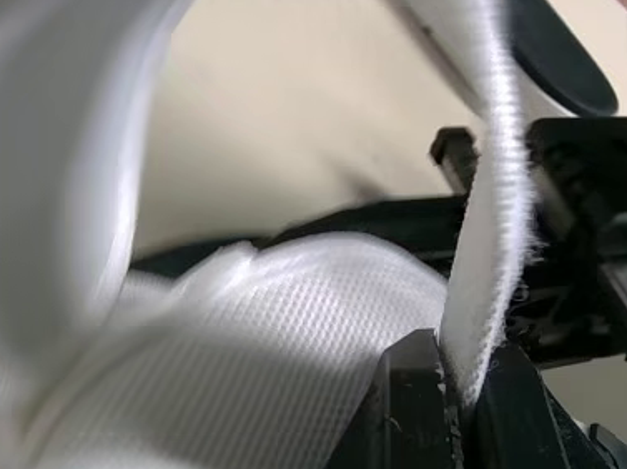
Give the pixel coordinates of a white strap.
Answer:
(493, 150)

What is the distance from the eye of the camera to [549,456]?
0.201 feet

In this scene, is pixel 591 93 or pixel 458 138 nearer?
pixel 458 138

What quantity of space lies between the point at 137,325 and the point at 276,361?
0.021 m

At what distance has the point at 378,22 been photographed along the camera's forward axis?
0.317 meters

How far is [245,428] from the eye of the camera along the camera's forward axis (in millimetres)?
91

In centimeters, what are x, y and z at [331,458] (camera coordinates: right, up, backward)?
(0.2, -2.2, -6.4)

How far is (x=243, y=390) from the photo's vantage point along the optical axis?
94mm

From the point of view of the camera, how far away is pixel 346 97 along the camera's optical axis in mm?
264

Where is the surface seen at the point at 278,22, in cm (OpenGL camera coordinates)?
(-1.3, 8.4, -27.4)

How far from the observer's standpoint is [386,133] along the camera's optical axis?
0.262 meters

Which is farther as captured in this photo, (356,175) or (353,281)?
(356,175)

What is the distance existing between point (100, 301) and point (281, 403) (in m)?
0.029

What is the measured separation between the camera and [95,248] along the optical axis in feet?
0.289

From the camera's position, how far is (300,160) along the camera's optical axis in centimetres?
22.8

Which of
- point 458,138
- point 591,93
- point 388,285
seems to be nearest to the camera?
point 388,285

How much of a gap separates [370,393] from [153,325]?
40 mm

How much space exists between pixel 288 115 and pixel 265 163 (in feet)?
0.097
